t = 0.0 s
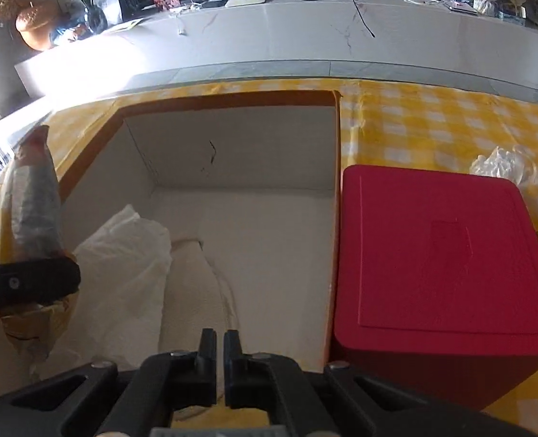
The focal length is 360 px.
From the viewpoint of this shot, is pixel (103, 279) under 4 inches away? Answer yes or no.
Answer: no
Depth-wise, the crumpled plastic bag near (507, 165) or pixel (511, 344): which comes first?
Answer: pixel (511, 344)
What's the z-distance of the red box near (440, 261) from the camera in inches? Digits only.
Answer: 6.2
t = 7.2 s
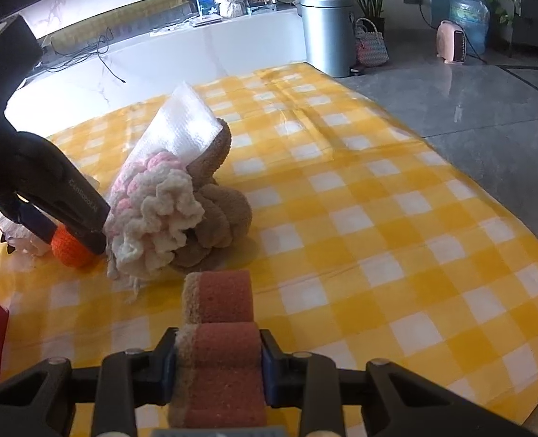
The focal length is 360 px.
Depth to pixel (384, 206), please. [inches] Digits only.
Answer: 12.0
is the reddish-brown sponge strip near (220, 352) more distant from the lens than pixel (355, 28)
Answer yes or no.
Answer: no
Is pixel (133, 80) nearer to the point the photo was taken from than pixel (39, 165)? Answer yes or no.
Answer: no
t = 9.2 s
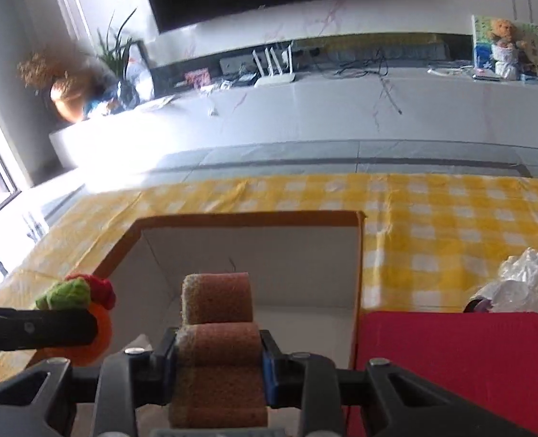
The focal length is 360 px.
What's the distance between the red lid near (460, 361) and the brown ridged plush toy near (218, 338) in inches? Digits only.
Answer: 4.9
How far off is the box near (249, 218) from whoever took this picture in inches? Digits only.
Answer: 12.0
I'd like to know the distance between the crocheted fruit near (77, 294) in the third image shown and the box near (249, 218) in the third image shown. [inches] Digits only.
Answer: 6.6
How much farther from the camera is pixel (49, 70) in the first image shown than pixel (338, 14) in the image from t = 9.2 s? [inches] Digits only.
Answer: 11.0
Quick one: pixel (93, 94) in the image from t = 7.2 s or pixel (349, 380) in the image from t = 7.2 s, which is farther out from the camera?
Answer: pixel (93, 94) in the image from t = 7.2 s
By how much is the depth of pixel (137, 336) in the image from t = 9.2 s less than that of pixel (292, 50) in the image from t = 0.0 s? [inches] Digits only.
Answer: 50.8
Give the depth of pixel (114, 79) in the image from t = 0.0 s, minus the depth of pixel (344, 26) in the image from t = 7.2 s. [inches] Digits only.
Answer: 16.7
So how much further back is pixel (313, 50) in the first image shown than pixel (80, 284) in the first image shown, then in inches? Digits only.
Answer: 54.5
